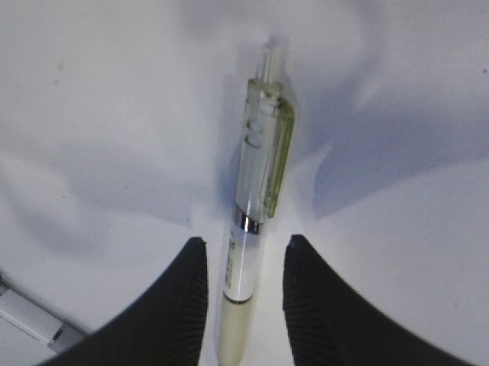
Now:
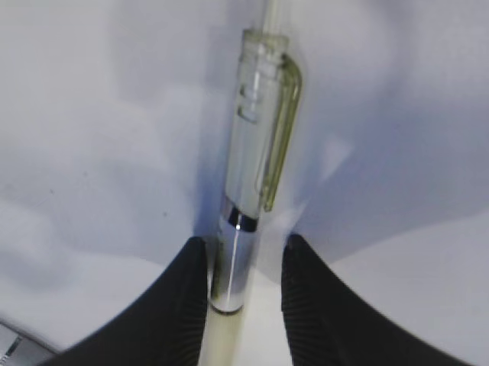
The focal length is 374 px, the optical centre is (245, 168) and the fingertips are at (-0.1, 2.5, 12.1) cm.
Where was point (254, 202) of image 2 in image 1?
[259, 209]
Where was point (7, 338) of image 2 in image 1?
[53, 326]
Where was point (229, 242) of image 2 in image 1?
[239, 242]
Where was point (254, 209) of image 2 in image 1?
[259, 215]
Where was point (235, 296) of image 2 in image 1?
[245, 284]
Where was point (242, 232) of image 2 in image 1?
[250, 234]
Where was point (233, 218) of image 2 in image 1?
[242, 222]
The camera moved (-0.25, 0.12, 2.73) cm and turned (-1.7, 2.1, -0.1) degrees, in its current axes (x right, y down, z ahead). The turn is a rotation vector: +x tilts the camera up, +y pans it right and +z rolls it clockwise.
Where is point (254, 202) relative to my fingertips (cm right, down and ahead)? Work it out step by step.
Match in image 1: (259, 209)
Lens distortion: small, but the shift is too small to rely on once the turn is undone
Estimated depth ~ 10.2 cm
Right of the camera = (x - centre x) * depth / focal length = (254 - 245) * 10.2 / 374 = 0.2 cm
Down from the camera = (y - centre y) * depth / focal length = (202 - 168) * 10.2 / 374 = 0.9 cm
Offset = (right, down, depth) - fingertips = (0.2, 0.9, 10.2) - (-0.1, 2.5, 12.1) = (0.3, -1.6, -1.9) cm
Between the fingers? no
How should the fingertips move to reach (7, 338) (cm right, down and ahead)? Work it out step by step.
Match in image 1: (53, 326)
Lens distortion: small
Corrected for the turn = (53, 326) rotated by (1.7, -2.1, 0.1) degrees = (38, 316)
Parallax in x = 38 - 7 = 31 px
Pixels from centre = 38 - 245 = -207 px
Depth = (focal length * move right - pixels from centre * move ahead) / parallax = (374 * (-0.25) - (-207) * 2.73) / 31 = (-93.5 - (-565.11)) / 31 = 471.61 / 31 = 15.2 cm
Right of the camera = (x - centre x) * depth / focal length = (7 - 245) * 15.2 / 374 = -9.7 cm
Down from the camera = (y - centre y) * depth / focal length = (338 - 168) * 15.2 / 374 = 6.9 cm
Offset = (right, down, depth) - fingertips = (-9.7, 6.9, 15.2) - (-0.1, 2.5, 12.1) = (-9.6, 4.4, 3.1) cm
Between the fingers? no
